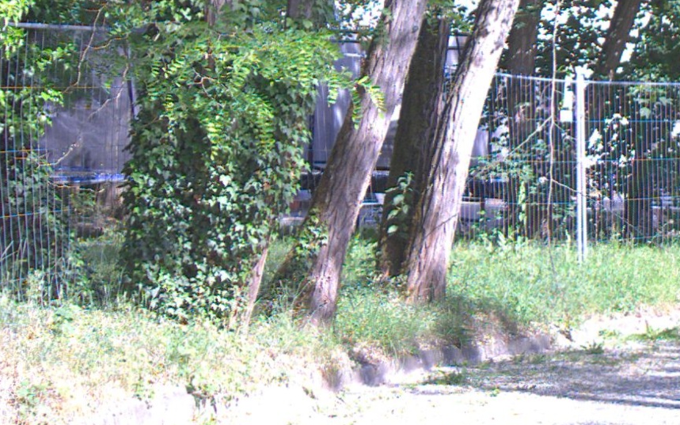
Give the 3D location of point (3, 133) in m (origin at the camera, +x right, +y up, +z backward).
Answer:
(-2.00, 0.47, -16.07)

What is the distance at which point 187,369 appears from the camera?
1462 cm

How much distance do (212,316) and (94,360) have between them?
1.58 metres

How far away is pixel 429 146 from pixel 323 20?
170 inches

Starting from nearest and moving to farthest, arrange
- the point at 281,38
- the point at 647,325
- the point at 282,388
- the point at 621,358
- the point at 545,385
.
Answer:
the point at 281,38 < the point at 282,388 < the point at 545,385 < the point at 621,358 < the point at 647,325

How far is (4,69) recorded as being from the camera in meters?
14.2

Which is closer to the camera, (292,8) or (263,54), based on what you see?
(263,54)

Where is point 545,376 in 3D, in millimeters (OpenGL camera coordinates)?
(1305, -1031, -17290)

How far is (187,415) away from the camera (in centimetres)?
1423

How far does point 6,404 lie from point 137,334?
2602 mm

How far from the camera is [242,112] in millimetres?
15333

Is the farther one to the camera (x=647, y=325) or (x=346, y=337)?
(x=647, y=325)

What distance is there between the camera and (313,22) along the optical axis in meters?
15.5

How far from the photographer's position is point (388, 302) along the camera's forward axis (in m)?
18.4

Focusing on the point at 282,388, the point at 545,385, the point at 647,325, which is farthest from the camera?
the point at 647,325

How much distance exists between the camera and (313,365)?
16197mm

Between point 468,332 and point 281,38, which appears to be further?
point 468,332

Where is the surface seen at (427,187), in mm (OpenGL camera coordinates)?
(622, 175, -19397)

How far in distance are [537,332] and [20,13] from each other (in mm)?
6997

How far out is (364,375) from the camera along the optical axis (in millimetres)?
16655

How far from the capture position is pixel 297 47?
14.5m

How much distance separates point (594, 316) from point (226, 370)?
657 centimetres

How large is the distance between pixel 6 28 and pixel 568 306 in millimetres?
7703
